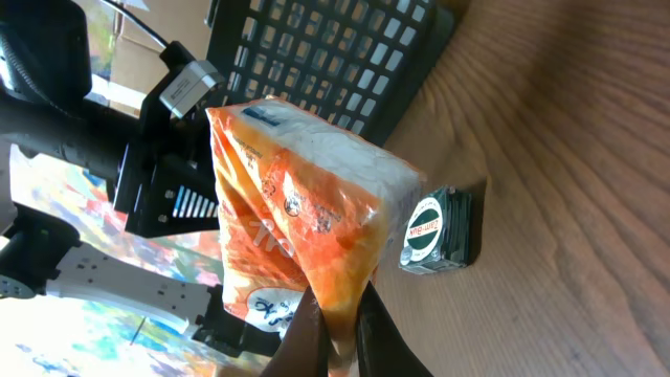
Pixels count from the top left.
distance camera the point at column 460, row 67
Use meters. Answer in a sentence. The camera sees the point at column 460, row 67 at a depth of 0.38 meters.
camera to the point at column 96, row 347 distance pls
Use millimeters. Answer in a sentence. Relative to the camera, the point at column 96, row 347 sits at a depth of 1451 millimeters.
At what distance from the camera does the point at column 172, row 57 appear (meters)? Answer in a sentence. Looking through the camera, the point at column 172, row 57 is about 0.28 meters away.
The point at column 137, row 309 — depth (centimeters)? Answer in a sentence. Measured from the camera, the point at column 137, row 309 is 46 centimeters away.
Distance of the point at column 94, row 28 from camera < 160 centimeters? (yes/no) yes
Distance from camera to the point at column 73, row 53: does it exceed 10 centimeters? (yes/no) yes
